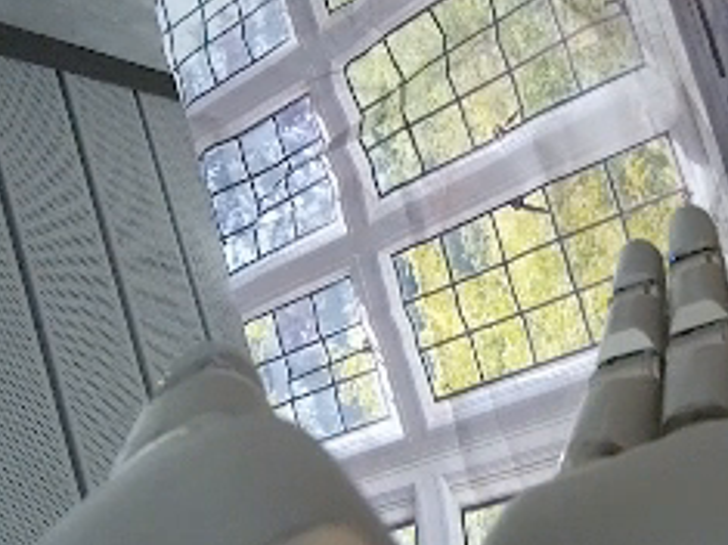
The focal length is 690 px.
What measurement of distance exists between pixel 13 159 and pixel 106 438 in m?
0.57

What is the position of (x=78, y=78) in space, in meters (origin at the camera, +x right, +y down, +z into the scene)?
(-0.635, -0.431, 1.956)

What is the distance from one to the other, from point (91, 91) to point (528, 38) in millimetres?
1506

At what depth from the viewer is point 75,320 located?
1705mm

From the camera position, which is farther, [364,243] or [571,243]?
[364,243]

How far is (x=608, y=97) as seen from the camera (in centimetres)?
64.7

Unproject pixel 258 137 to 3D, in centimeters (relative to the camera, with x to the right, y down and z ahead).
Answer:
(-12.0, -16.0, 97.3)

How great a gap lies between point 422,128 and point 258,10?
289 mm

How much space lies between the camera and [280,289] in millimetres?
936

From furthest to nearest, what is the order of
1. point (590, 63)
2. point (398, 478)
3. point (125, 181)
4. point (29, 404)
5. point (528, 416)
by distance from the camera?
point (125, 181) → point (29, 404) → point (398, 478) → point (528, 416) → point (590, 63)

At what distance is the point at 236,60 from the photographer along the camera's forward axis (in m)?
0.97

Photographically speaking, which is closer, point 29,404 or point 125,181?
point 29,404

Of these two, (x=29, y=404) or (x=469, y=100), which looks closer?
(x=469, y=100)

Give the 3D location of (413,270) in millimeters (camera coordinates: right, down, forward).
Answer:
(62, -2, 803)

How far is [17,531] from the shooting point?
146.3 cm

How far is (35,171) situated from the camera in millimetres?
1771

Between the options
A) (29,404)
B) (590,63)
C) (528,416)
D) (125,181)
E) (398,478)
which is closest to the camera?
(590,63)

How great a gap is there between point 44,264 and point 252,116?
2.920 feet

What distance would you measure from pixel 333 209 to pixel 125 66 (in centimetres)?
139.3

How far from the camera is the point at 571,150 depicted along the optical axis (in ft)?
2.21

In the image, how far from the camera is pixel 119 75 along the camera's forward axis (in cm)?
206.1

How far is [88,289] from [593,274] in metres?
1.34

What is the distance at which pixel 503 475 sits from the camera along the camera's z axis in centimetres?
74.2
